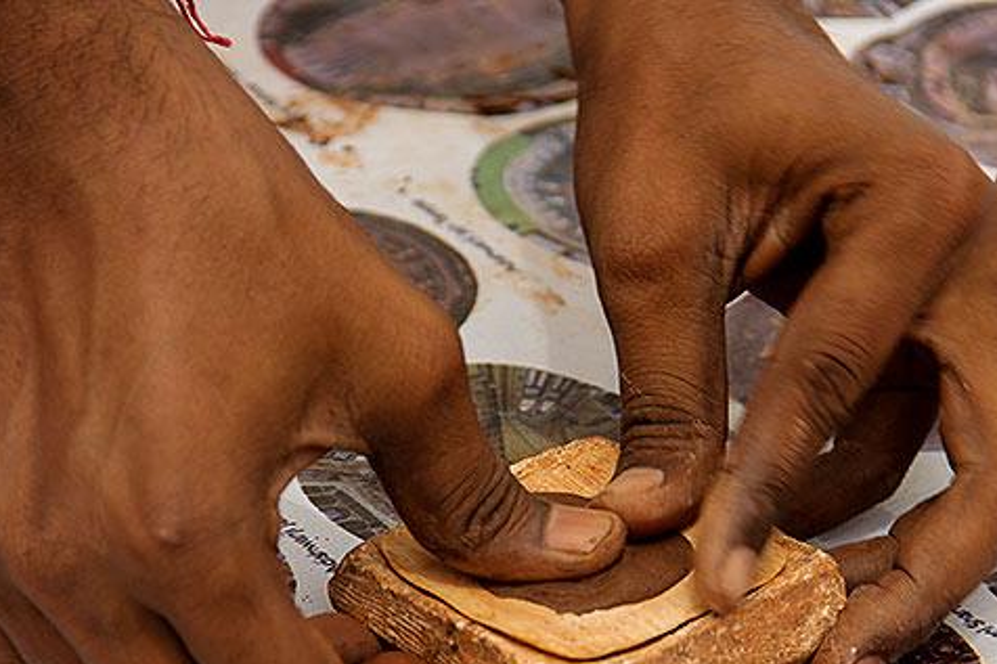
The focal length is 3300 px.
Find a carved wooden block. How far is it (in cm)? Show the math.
Pixel: (587, 639)
Opposite edges: (336, 606), (822, 635)
Size in pixels = sqrt((822 - 336)^2 + (635 - 606)^2) = 487 px
True size: about 9.0 cm
Distance = focal length * true size / size in pixels = 3300 * 9.0 / 487 = 61.0 cm
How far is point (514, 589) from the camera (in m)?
0.614
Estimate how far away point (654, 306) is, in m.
0.643
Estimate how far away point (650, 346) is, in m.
0.643
